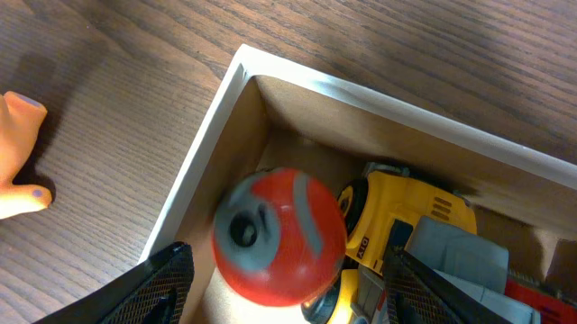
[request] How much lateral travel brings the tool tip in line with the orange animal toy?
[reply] Left 15.5 cm.
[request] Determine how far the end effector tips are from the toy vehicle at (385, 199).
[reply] 5.9 cm.
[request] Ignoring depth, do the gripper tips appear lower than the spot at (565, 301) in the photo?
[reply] No.
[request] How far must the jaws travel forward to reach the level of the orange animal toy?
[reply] 7.5 cm.
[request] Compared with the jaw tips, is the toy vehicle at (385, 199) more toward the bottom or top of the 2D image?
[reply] Top.
